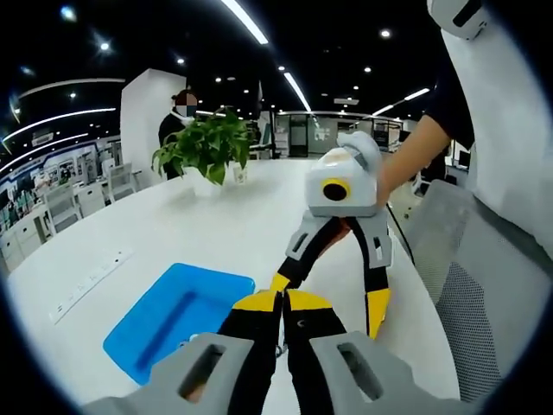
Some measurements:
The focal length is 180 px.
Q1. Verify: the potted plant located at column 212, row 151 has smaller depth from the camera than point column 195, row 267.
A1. no

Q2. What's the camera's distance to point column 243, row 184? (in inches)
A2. Point column 243, row 184 sits about 32.6 in away.

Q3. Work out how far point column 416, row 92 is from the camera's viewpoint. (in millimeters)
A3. Roughly 3201 mm.

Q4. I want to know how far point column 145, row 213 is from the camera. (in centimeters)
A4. I'd estimate 52.1 cm.

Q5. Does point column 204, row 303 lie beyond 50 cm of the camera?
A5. no

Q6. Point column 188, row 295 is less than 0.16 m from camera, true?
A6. no

